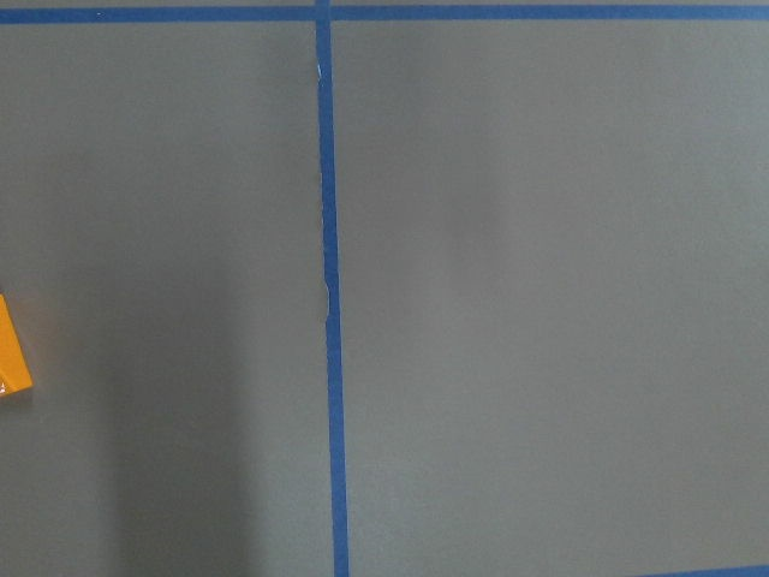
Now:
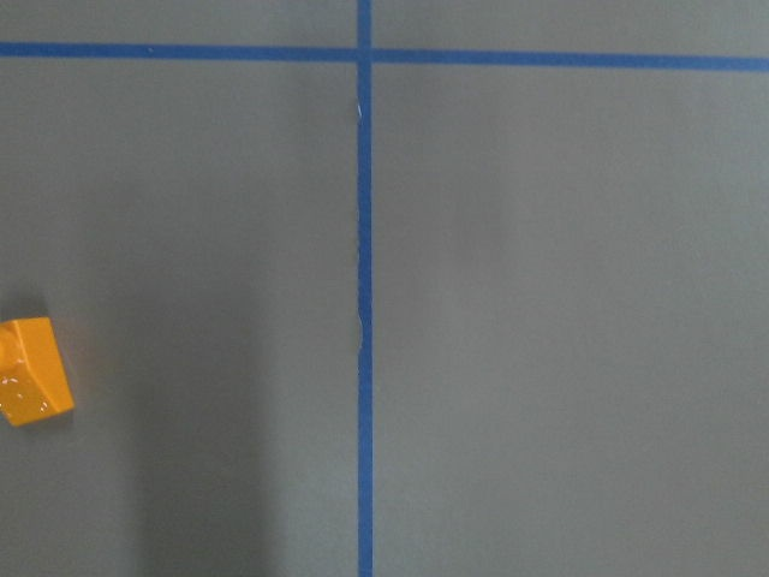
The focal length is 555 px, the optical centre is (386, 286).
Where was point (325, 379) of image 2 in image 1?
[292, 349]
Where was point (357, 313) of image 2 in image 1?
[324, 280]
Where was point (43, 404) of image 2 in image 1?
[2, 383]
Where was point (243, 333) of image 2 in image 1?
[206, 304]
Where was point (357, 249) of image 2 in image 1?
[321, 214]
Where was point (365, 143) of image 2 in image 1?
[327, 104]
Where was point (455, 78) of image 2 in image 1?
[418, 34]
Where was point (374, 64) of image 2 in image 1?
[333, 22]
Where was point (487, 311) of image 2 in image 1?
[458, 275]
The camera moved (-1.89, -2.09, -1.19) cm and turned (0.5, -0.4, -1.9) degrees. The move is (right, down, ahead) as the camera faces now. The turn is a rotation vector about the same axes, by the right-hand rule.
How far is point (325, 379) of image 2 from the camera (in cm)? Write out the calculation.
In image 1: (292, 349)
Lens distortion: small
Corrected for the turn = (292, 349) rotated by (-0.5, 0.4, 1.9) degrees = (294, 351)
Shift in x = 294 - 325 = -31 px
Pixels from centre = 294 - 386 = -92 px
Depth = (focal length × move right - pixels from centre × move ahead) / shift = (555 × (-1.89) - (-92) × (-1.19)) / (-31) = (-1048.95 - 109.48) / (-31) = -1158.43 / (-31) = 37.4 cm
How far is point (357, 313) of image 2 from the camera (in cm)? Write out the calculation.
In image 1: (324, 280)
Lens distortion: small
Corrected for the turn = (324, 280) rotated by (-0.5, 0.4, 1.9) degrees = (328, 283)
Shift in y = 283 - 313 = -30 px
Pixels from centre = 283 - 286 = -3 px
Depth = (focal length × move down - pixels from centre × move ahead) / shift = (555 × (-2.09) - (-3) × (-1.19)) / (-30) = (-1159.95 - 3.57) / (-30) = -1163.52 / (-30) = 38.8 cm
